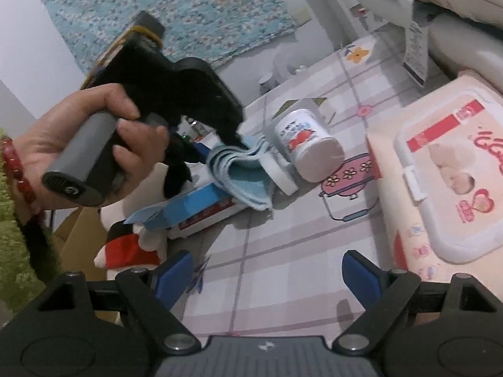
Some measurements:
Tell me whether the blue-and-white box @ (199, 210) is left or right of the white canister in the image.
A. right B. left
B.
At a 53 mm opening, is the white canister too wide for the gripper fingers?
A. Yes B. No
B.
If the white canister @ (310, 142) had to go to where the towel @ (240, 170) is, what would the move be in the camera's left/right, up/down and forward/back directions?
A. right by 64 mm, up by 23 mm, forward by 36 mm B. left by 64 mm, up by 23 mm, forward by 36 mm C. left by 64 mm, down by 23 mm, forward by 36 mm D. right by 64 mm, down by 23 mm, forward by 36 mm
C.
